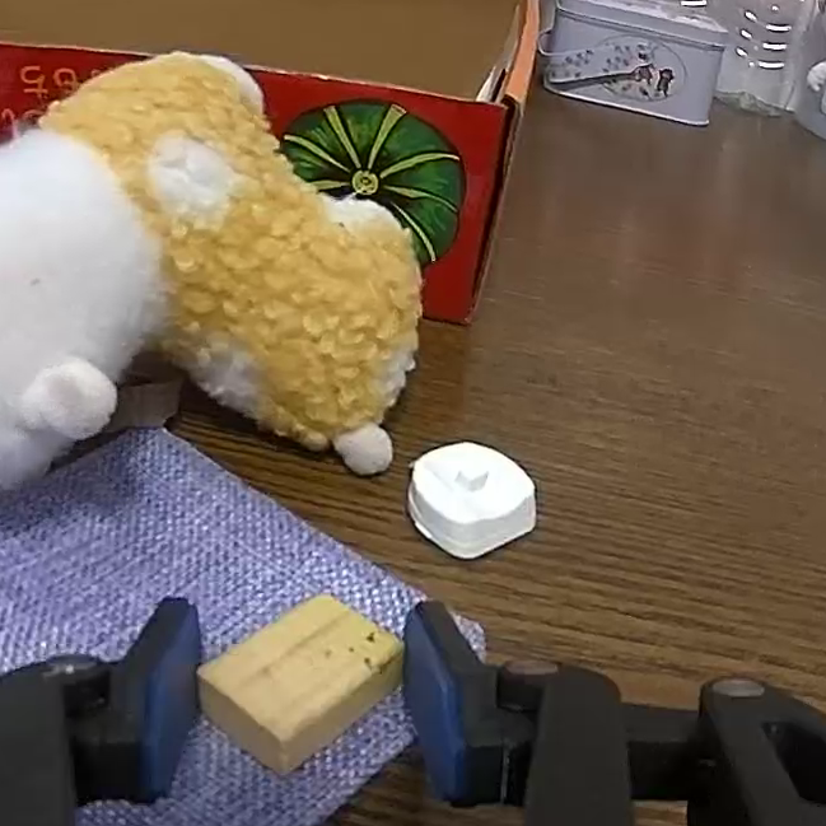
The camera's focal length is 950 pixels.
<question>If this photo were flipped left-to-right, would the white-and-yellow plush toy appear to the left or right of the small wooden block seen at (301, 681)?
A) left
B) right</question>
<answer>B) right</answer>
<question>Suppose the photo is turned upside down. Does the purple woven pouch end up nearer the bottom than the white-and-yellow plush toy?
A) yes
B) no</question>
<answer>B) no</answer>
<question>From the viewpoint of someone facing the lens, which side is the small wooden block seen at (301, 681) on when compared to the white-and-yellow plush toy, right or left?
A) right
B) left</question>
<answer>B) left</answer>
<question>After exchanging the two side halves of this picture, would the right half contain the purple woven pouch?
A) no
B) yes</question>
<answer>B) yes</answer>
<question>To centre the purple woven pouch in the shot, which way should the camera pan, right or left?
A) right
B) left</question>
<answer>B) left</answer>
